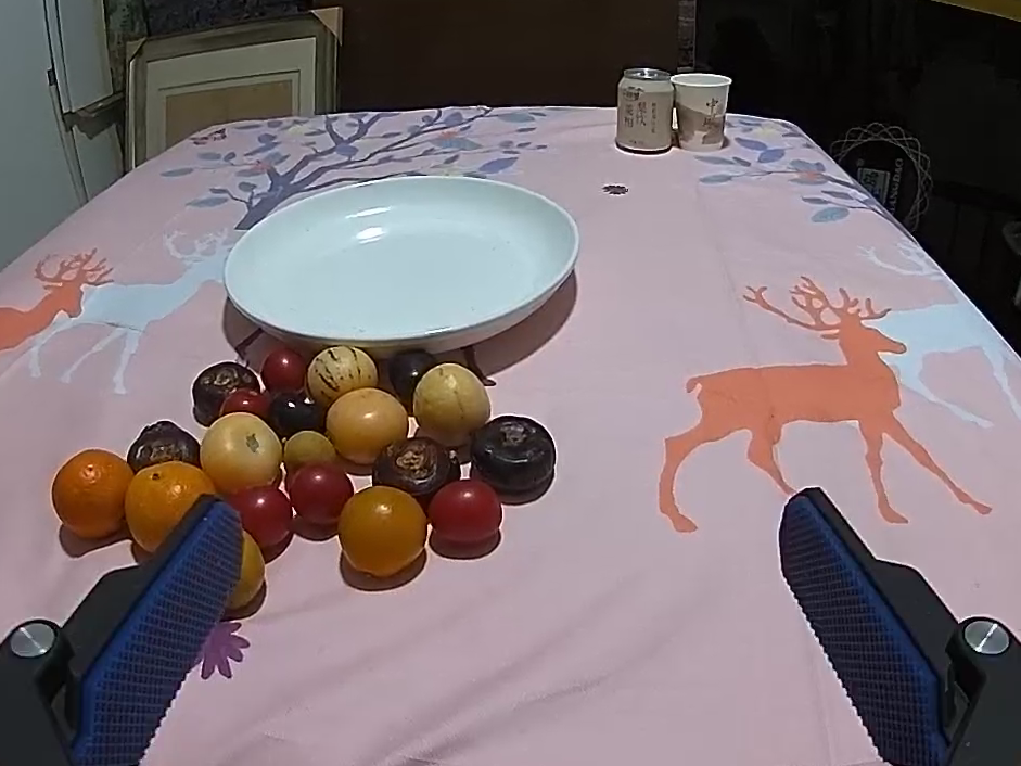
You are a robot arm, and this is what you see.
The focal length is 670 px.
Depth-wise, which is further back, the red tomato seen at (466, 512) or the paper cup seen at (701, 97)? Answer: The paper cup
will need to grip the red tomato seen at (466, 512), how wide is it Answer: 3.2 centimeters
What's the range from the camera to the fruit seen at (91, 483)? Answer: 26.2 centimeters
